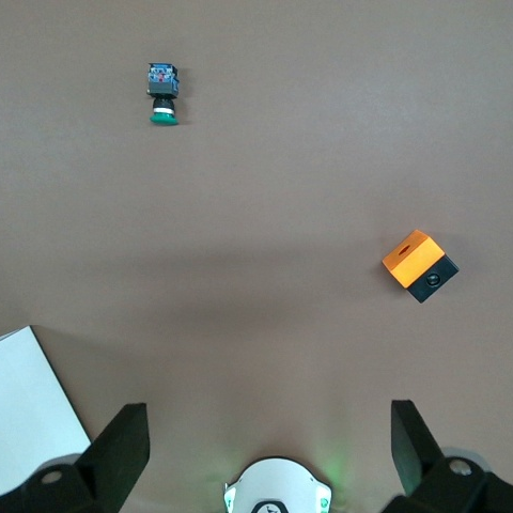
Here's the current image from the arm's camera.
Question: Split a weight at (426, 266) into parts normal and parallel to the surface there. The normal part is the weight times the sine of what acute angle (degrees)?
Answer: 89

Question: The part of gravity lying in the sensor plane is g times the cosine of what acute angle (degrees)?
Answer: 76

